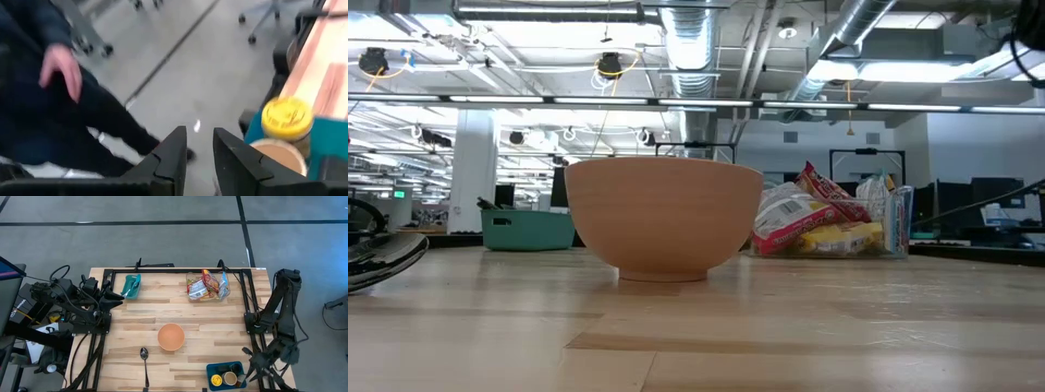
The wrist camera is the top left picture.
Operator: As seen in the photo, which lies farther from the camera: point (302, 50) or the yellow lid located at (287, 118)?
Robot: Point (302, 50)
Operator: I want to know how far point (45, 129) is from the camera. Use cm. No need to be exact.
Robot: 66 centimeters
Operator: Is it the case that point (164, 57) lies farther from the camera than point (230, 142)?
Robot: Yes
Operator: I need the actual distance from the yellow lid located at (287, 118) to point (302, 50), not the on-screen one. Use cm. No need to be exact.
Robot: 27 centimeters
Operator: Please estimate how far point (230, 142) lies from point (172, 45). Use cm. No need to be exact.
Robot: 236 centimeters
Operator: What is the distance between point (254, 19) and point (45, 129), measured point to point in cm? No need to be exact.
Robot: 200 centimeters
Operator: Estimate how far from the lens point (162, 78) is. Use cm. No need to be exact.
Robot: 204 centimeters
